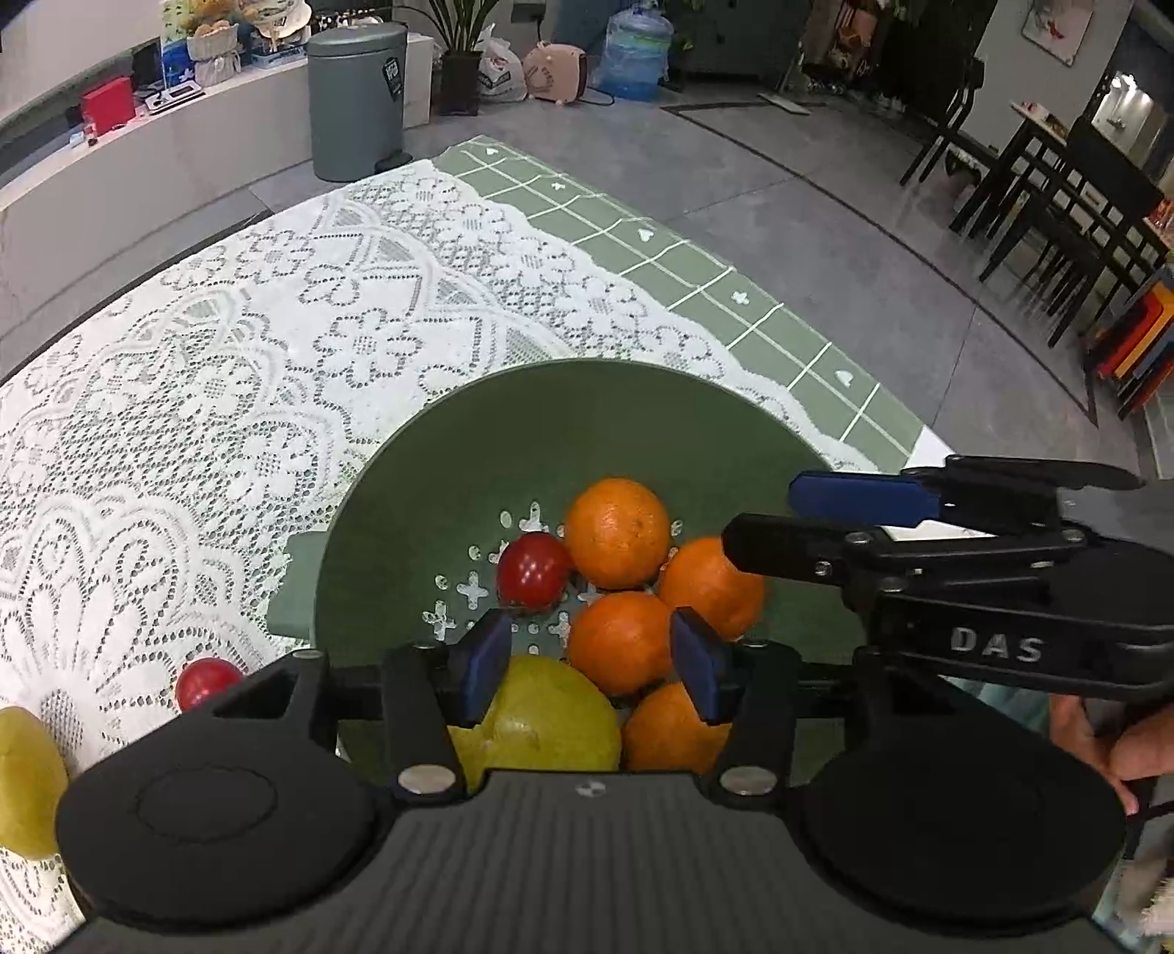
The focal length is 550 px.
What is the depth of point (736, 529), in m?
0.165
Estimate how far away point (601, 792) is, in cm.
5.7
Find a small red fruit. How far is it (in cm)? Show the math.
Pixel: (535, 571)
Opposite edges: (516, 607), (550, 532)
Size in the image = sqrt((550 - 516)^2 + (607 - 532)^2) = 82 px
Physical size: about 3.4 cm
Distance = focal length * physical size / size in the image = 550 * 3.4 / 82 = 22.8 cm
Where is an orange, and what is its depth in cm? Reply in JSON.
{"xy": [621, 643], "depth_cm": 19.1}
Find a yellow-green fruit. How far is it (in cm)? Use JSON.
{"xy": [543, 722], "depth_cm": 15.0}
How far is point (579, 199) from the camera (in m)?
0.433
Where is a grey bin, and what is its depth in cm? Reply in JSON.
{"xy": [356, 100], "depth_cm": 95.1}
